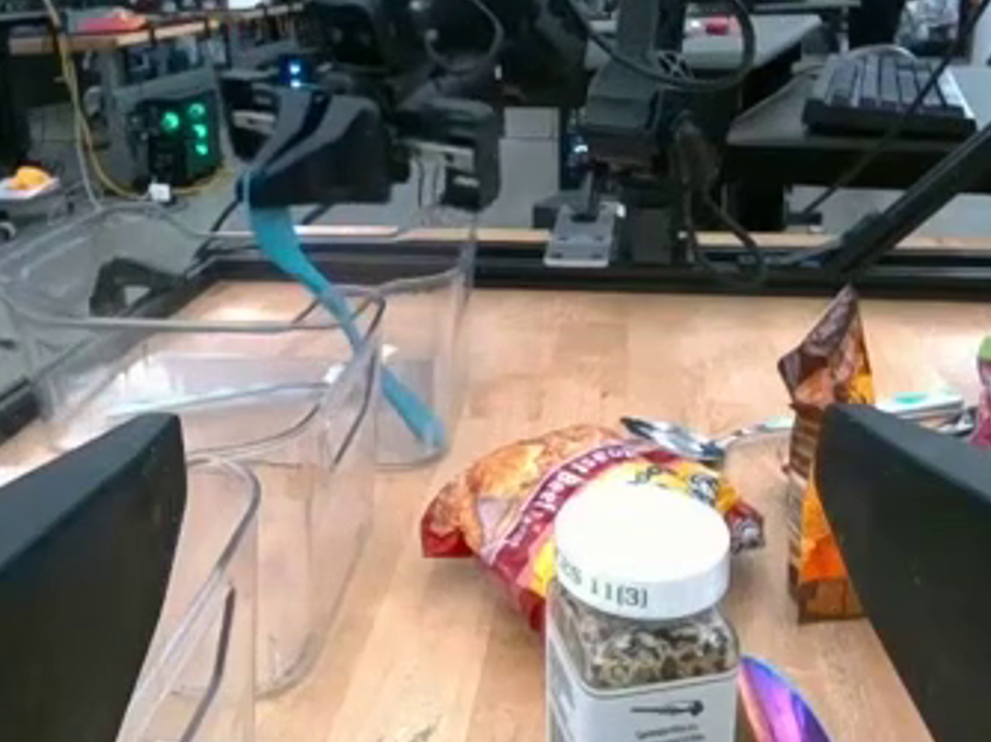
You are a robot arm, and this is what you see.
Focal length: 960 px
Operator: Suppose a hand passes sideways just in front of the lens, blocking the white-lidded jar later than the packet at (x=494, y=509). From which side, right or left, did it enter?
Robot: left
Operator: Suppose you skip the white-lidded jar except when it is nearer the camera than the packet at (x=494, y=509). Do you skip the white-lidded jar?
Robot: no
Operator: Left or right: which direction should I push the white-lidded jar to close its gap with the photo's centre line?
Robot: left
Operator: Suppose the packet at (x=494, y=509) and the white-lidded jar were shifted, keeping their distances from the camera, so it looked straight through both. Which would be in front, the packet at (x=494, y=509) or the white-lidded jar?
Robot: the white-lidded jar
